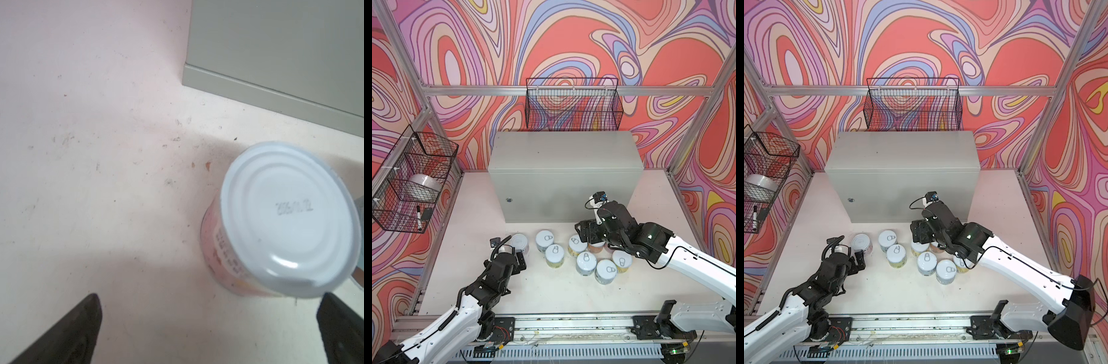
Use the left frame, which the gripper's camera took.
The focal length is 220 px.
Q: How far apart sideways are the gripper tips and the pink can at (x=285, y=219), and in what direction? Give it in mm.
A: Lining my fingers up with the pink can at (x=285, y=219) takes a sideways move of 40 millimeters right.
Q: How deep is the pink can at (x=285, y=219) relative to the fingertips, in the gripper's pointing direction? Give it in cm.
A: The approach-axis offset between the TCP and the pink can at (x=285, y=219) is 3.1 centimeters.
